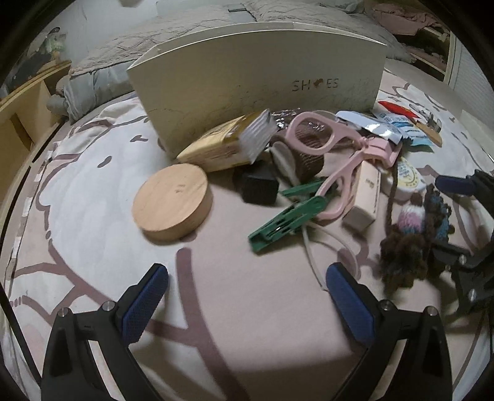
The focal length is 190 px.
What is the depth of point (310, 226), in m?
0.120
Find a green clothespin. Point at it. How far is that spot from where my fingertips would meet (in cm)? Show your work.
Where the fingertips would meet: pixel (244, 260), depth ≈ 13.1 cm
Green clothespin: pixel (294, 216), depth ≈ 10.8 cm
Ahead = object depth - fingertip depth = 10.8 - 13.1 = -2.3 cm
Right of the fingertips ≈ 2.9 cm
Down from the fingertips ≈ -3.2 cm
Distance = sqrt(ahead^2 + right^2 + down^2) = sqrt((-2.3)^2 + 2.9^2 + (-3.2)^2) = 4.9 cm
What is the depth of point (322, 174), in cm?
14.3
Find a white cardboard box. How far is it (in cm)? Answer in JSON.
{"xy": [196, 81], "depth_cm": 13.3}
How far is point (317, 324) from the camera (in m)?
0.086
